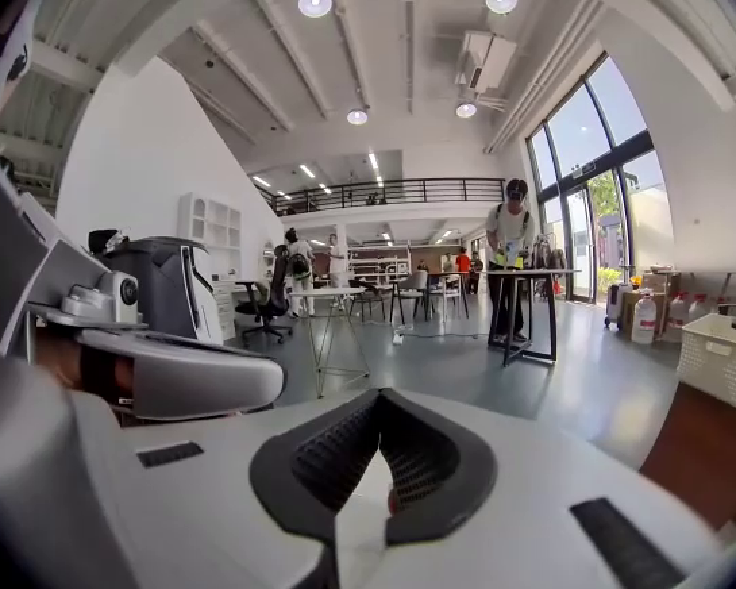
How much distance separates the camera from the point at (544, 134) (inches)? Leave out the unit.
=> 120.6
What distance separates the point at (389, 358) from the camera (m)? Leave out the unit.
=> 1.779
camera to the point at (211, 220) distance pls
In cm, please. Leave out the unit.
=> 232.2
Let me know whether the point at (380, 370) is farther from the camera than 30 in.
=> yes
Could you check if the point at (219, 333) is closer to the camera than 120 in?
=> yes
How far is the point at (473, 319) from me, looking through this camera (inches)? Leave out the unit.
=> 109.6
